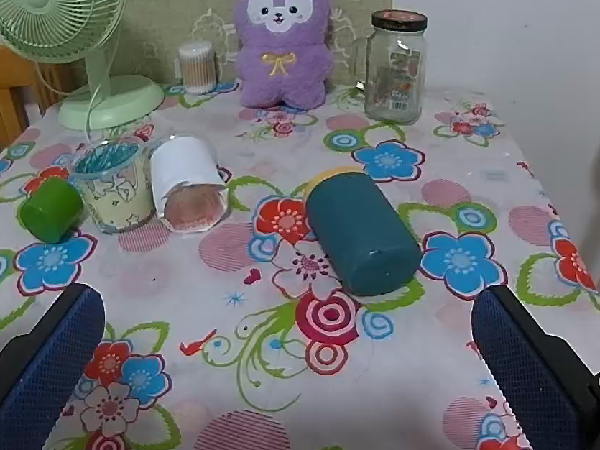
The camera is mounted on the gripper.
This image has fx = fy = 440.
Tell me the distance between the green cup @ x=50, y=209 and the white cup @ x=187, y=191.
0.13 metres
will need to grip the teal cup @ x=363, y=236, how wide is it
0.06 metres
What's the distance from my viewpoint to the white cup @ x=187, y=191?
0.38 metres
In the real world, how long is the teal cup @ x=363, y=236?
0.11 metres
